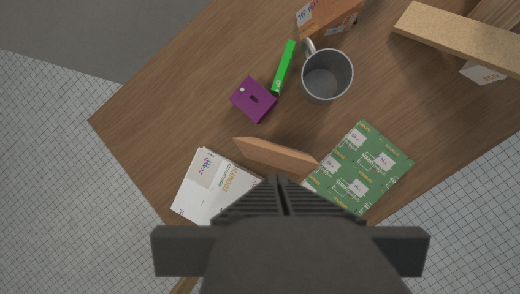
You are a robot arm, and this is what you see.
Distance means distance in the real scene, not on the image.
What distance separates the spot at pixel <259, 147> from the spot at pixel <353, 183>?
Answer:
220 mm.
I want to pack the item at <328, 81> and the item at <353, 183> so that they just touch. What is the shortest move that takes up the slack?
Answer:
65 mm.
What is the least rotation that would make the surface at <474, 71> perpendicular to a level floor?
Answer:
0 deg.
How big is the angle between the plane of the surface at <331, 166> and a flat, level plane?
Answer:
0 deg.
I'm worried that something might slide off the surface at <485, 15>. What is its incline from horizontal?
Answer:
55 deg.
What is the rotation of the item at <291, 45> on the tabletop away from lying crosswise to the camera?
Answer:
71 deg.
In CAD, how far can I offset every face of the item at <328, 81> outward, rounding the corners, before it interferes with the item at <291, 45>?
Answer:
10 mm.
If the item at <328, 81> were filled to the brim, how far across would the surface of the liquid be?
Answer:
74 mm.
